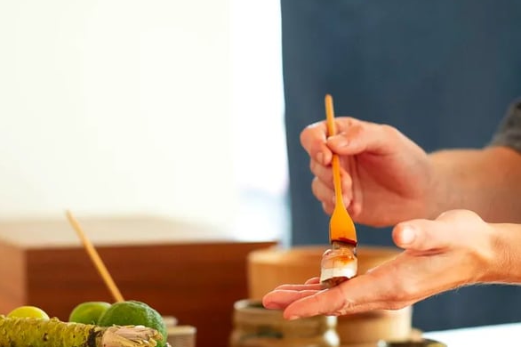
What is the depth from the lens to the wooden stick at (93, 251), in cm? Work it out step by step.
Edge pixels: (67, 210), (120, 301)
True span parallel to the image plane: about 11.2 cm
Span in the image = sqrt((120 - 67)^2 + (301 - 210)^2) = 105 px
Focal length: about 1680 px
Distance = focal length * true span / span in the image = 1680 * 11.2 / 105 = 179.2 cm
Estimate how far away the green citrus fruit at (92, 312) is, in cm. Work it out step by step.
Edge pixels: (68, 321), (111, 304)
True span parallel to the image plane: about 4.5 cm
Span in the image = sqrt((111 - 68)^2 + (321 - 304)^2) = 46 px
Distance = focal length * true span / span in the image = 1680 * 4.5 / 46 = 164.3 cm
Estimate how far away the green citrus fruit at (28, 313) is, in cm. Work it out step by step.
Edge pixels: (7, 314), (49, 317)
True span parallel to the image plane: about 4.0 cm
Span in the image = sqrt((49 - 7)^2 + (317 - 314)^2) = 42 px
Distance = focal length * true span / span in the image = 1680 * 4.0 / 42 = 160.0 cm
